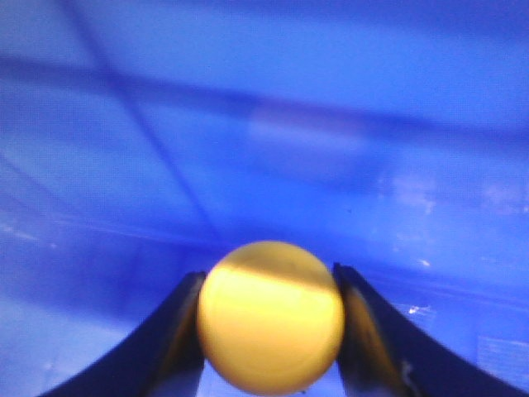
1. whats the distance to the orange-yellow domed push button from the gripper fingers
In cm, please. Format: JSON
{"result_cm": 1.1}
